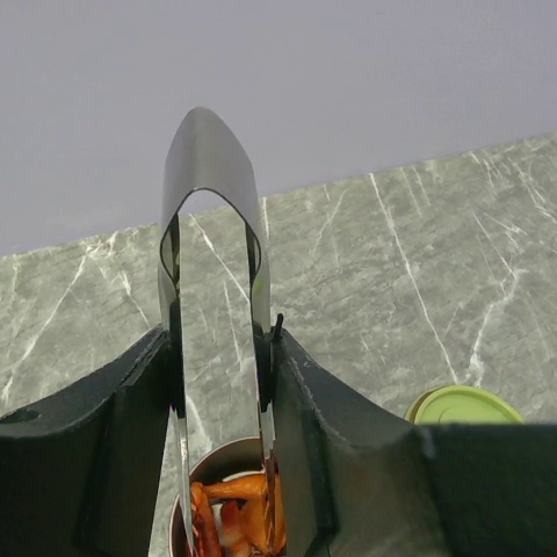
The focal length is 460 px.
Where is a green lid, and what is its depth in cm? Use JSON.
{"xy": [449, 405], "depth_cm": 39.3}
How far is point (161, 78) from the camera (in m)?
0.392
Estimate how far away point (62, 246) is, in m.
0.484
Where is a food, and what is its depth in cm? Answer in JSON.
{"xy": [244, 496], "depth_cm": 31.4}
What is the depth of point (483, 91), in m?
0.547
